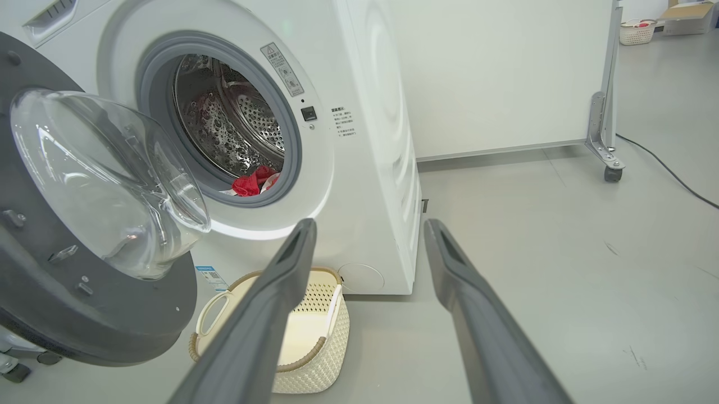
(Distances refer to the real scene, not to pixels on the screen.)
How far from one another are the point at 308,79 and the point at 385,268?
1.267 ft

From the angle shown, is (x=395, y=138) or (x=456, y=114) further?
(x=456, y=114)

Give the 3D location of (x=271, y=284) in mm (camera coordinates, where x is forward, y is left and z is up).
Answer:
(81, 25, -18)

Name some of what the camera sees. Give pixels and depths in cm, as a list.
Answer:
- clothes [253, 182]: 61.1 cm

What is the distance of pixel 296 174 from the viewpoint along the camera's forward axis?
51.7 centimetres

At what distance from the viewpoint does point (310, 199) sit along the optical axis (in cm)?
53.9

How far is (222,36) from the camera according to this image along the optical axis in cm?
39.8

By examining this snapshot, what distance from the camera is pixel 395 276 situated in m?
0.606

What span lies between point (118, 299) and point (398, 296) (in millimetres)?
531

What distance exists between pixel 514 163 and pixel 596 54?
38.7 centimetres

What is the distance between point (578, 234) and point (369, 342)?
0.574 meters

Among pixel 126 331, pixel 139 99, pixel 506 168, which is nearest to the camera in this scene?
pixel 126 331

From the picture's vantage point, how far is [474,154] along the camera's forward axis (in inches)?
40.00

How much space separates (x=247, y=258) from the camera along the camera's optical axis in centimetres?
66.9

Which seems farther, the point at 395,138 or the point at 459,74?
the point at 459,74

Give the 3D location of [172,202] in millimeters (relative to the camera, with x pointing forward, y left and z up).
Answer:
(376, 255, 29)

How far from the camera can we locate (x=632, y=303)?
49.2 centimetres

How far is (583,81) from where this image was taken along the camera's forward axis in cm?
79.5
